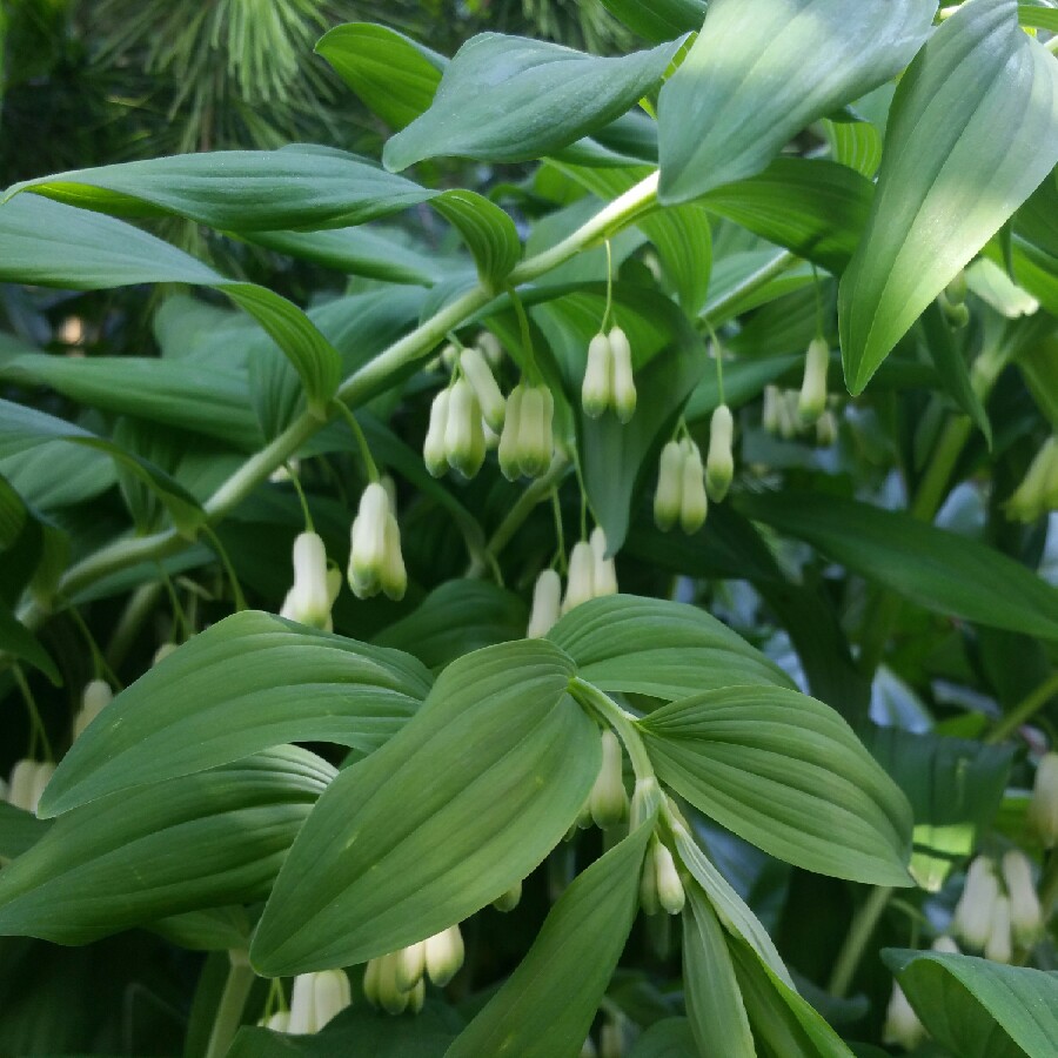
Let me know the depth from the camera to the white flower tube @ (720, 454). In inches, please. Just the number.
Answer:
14.8
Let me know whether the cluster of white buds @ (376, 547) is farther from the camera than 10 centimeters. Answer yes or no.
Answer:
yes
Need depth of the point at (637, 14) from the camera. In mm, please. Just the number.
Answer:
333
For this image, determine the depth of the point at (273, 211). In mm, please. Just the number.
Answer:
296
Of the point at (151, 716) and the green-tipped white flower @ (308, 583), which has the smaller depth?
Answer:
point at (151, 716)
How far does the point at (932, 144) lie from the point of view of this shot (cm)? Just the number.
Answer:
28.9
